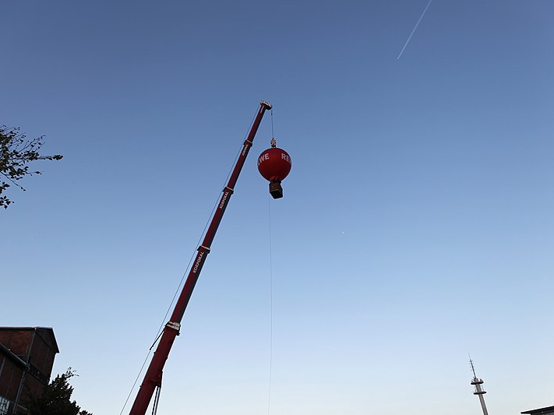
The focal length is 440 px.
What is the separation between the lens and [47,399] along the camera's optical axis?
3337 centimetres

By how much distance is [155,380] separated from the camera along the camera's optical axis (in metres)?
17.7

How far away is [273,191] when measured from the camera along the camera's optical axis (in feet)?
61.6

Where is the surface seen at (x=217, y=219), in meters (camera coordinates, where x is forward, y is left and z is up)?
(22.44, 3.02, -0.60)

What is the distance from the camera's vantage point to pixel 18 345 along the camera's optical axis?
4255cm

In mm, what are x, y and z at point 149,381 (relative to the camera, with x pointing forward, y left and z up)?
(17557, 5108, -6959)

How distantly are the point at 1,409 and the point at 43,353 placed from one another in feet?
31.5

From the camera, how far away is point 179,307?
64.0 feet

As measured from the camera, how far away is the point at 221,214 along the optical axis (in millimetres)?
22723

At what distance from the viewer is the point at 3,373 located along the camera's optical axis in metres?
37.3

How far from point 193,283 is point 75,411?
69.9ft

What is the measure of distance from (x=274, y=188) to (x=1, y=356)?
107 feet

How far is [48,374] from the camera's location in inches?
1899

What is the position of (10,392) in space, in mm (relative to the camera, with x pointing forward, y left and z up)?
(38655, 23501, -16372)

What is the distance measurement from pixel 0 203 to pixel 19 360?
33640 millimetres

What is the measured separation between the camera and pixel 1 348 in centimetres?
3625

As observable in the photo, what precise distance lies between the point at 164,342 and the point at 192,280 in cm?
313
